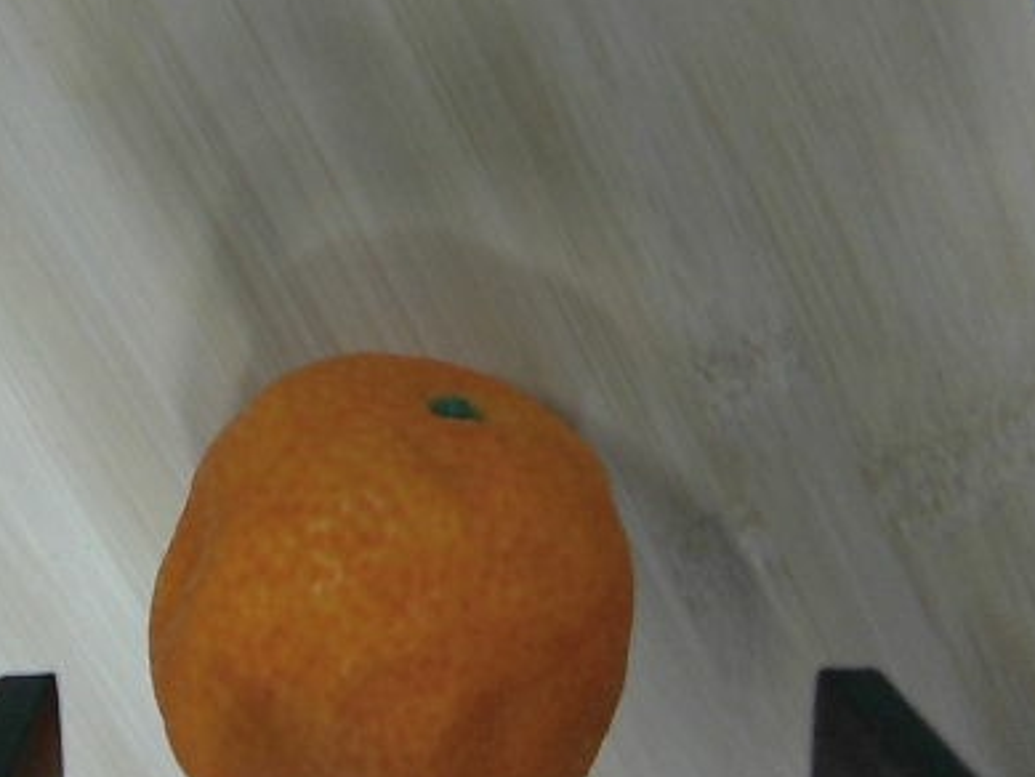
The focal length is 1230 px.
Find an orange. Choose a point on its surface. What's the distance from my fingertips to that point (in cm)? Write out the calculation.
Where the fingertips would meet: pixel (427, 701), depth ≈ 16.0 cm
Orange: pixel (392, 621), depth ≈ 14.2 cm
Ahead = object depth - fingertip depth = 14.2 - 16.0 = -1.8 cm
Right of the fingertips ≈ -0.5 cm
Down from the fingertips ≈ -1.6 cm
Straight-line distance = √(ahead² + right² + down²) = √((-1.8)² + (-0.5)² + (-1.6)²) = 2.5 cm
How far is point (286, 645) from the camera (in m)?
0.14
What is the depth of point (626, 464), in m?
0.19
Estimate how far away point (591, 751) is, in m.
0.16
